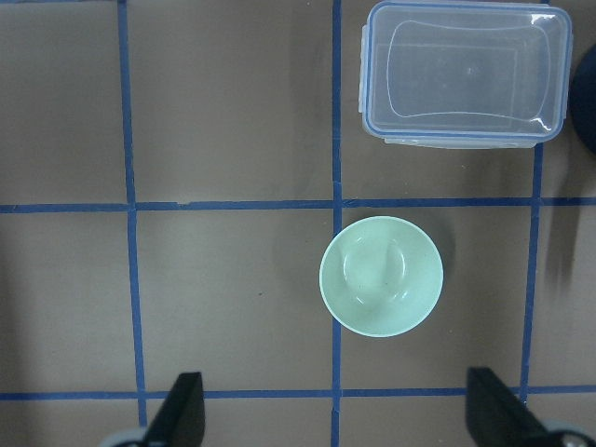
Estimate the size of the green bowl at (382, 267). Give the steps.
Real size ≈ 13.4 cm
Edges: (319, 276), (442, 276)
Size in pixels = 442 - 319 = 123 px
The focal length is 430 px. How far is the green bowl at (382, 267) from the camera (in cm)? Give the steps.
Depth = focal length * real size / size in pixels = 430 * 13.4 / 123 = 46.8 cm
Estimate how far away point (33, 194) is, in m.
0.509
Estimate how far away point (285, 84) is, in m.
0.497
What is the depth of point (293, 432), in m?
0.550
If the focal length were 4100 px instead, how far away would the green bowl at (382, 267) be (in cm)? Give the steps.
Depth = focal length * real size / size in pixels = 4100 * 13.4 / 123 = 446.7 cm
